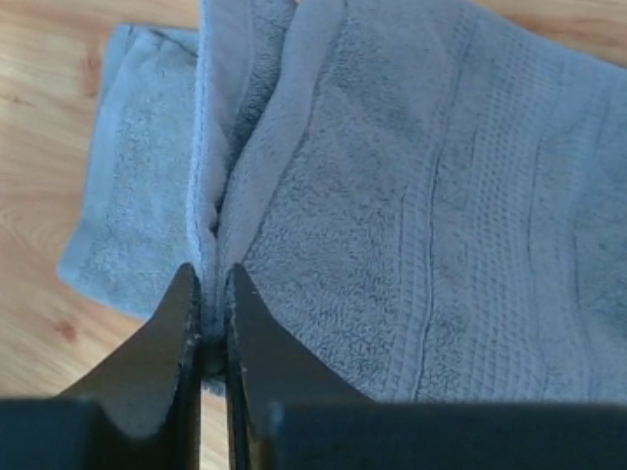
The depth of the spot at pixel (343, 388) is 8.7 cm.
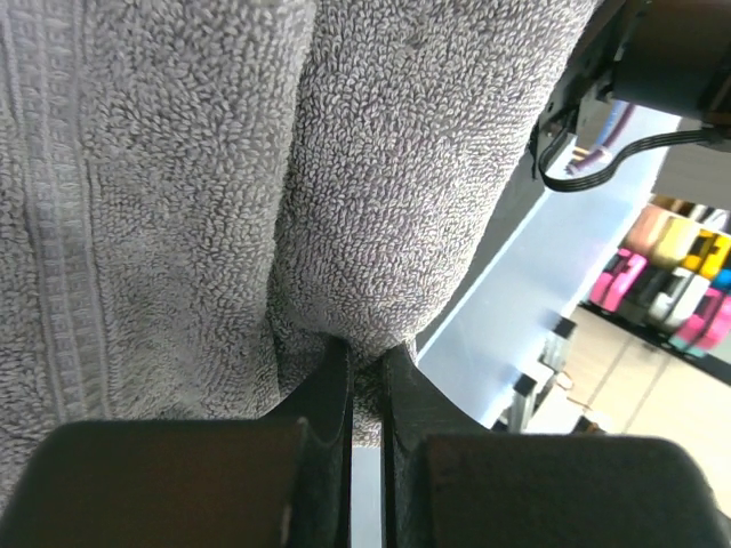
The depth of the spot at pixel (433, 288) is 11.6 cm.
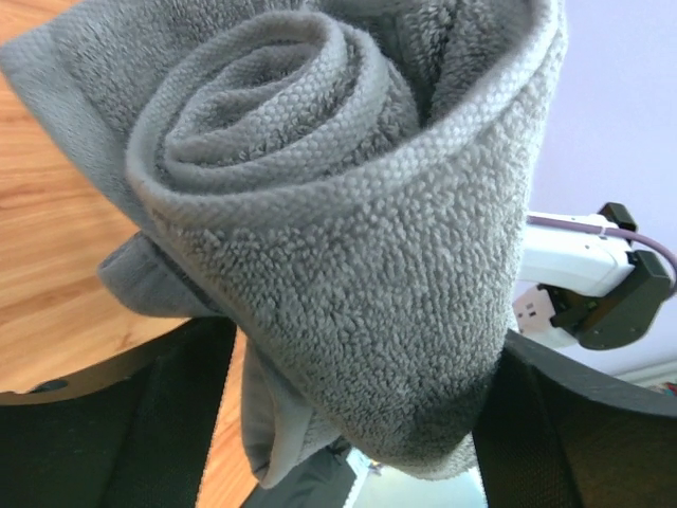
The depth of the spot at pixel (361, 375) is 8.6 cm.
